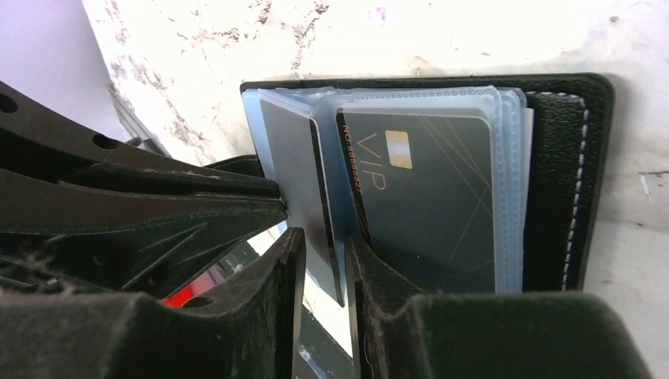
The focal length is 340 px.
Between the card holder located at <557, 189> and the dark card located at <322, 205>, the object deeper in the scene is the dark card.
Relative to the camera, the spot at pixel <573, 239> sits at a depth of 0.075 m.
From where the picture was taken, the spot at pixel <456, 32> is about 0.083 m away.
Measured in 3D, the distance from the dark card located at <322, 205> to the card holder located at <557, 189> is 0.083 m.
